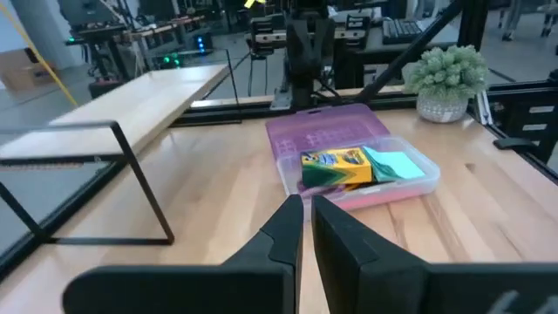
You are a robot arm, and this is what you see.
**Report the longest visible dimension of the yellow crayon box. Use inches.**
3.8

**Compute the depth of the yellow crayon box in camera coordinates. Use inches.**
15.7

